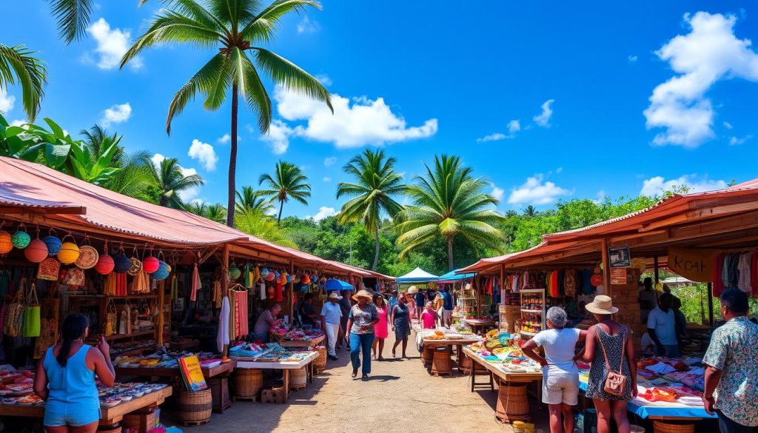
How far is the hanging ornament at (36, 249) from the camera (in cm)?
465.2
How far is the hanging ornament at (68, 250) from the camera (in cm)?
503.9
